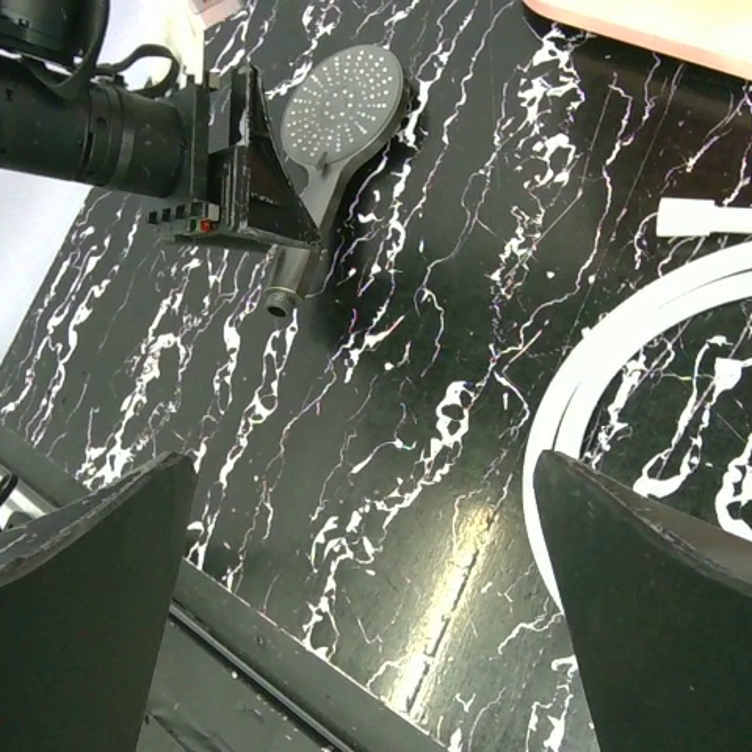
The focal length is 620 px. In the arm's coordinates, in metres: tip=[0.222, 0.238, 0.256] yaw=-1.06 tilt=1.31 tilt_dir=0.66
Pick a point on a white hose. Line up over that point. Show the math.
White hose: pixel (732, 274)
Spot straight below the gripper: (577, 562)
Offset right in the picture ≈ 0.107 m
Offset up in the picture ≈ 0.140 m
Picture right, in the arm's axes = (cos(yaw), sin(yaw)) = (cos(-1.06), sin(-1.06)) = (0.489, -0.872)
Picture up, in the arm's axes = (-sin(yaw), cos(yaw)) = (0.872, 0.489)
Move = offset right * picture right + offset up * picture up = 0.107 * (0.489, -0.872) + 0.140 * (0.872, 0.489) = (0.174, -0.025) m
New position = tip + move = (0.222, 0.238) + (0.174, -0.025) = (0.396, 0.213) m
Length of the move = sqrt(0.174^2 + (-0.025)^2) = 0.176 m
Lined up before the move (within 0.02 m)? 0.176 >= 0.02, so no
